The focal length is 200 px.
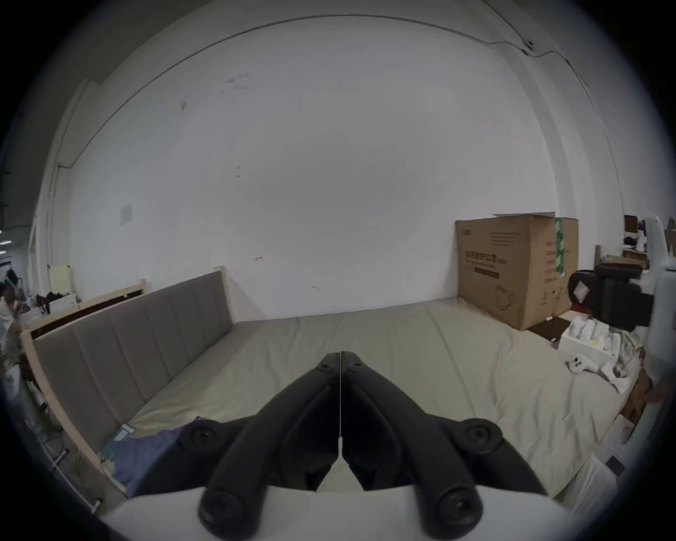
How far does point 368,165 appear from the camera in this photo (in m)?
1.062

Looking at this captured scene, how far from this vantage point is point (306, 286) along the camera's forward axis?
1183mm

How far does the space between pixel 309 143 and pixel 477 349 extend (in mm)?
1338

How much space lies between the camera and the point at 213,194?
1086mm

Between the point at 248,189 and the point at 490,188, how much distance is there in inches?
63.58

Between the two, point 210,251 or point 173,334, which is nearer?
point 173,334

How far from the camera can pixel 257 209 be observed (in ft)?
3.636

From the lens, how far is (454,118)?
3.175 feet

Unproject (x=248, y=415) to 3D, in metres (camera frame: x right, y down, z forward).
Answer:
(-0.247, 0.397, 0.424)

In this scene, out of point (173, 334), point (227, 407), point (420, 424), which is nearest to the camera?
point (420, 424)

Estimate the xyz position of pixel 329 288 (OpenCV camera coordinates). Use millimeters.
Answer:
(-54, 100, 1184)

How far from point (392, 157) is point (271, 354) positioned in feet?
4.029

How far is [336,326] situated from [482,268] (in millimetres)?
852

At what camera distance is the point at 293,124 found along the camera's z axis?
3.326ft

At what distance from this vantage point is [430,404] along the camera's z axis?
412 mm

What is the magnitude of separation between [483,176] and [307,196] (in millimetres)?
1198

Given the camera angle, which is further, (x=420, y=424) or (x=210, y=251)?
(x=210, y=251)

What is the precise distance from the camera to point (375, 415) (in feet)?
0.204

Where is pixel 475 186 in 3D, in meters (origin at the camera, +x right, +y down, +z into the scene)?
(0.915, -0.572, 1.062)

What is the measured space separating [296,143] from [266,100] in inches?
17.74

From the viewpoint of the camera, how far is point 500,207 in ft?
3.535

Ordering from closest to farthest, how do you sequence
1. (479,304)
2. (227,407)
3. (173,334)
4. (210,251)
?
(227,407)
(173,334)
(479,304)
(210,251)

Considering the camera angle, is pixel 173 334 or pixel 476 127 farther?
pixel 476 127
